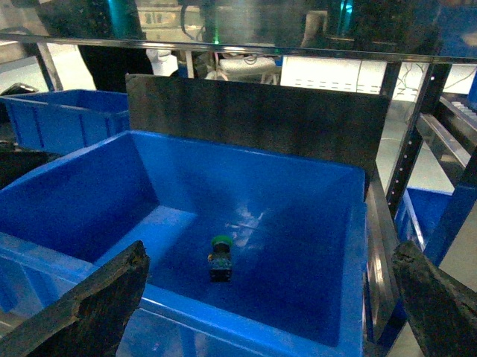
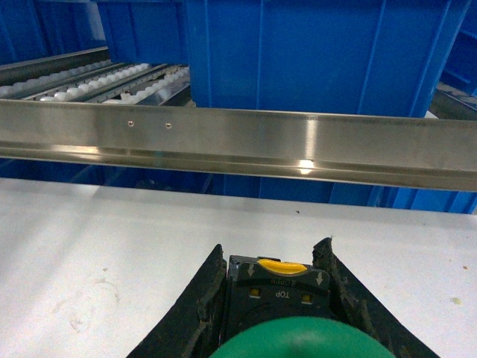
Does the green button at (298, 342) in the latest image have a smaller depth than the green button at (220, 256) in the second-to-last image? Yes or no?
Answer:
Yes.
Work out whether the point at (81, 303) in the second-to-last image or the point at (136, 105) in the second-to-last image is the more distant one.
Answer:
point at (136, 105) in the second-to-last image
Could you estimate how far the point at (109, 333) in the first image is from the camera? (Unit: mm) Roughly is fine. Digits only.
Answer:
80
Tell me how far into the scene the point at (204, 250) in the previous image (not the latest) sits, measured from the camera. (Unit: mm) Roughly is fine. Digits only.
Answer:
544
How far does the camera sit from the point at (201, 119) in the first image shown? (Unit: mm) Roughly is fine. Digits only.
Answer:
560
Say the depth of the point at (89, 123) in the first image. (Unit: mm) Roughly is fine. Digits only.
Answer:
872
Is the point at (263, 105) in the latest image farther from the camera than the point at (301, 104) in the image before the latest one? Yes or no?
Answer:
No.
